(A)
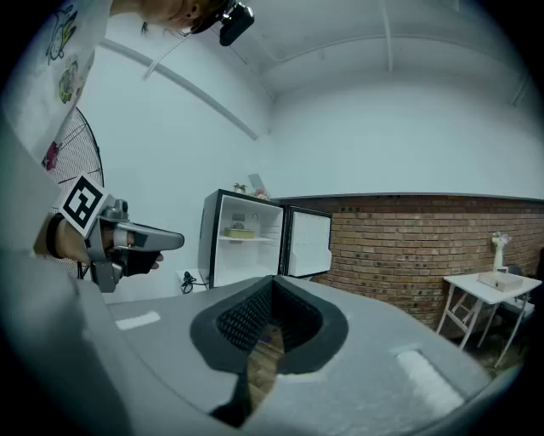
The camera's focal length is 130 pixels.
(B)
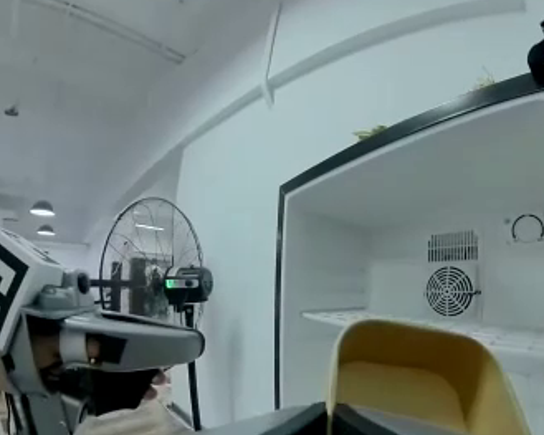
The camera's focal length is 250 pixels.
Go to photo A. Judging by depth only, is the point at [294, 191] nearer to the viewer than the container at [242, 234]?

No

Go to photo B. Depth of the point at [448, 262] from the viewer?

The range from the camera to the point at [448, 262] is 33.2 centimeters.

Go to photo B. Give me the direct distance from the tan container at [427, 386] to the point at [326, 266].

The direct distance between the tan container at [427, 386] and the point at [326, 266] works out to 31.4 centimeters.

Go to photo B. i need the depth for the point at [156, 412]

The point at [156, 412] is at a depth of 155.9 centimeters.

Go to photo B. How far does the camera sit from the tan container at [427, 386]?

The distance from the camera to the tan container at [427, 386] is 11.2 centimeters.

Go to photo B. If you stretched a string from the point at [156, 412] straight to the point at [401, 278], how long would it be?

distance from the point at [156, 412] to the point at [401, 278] is roughly 215.0 centimeters

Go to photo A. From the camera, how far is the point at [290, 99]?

As far as I can tell, the point at [290, 99] is 144.5 centimeters from the camera.

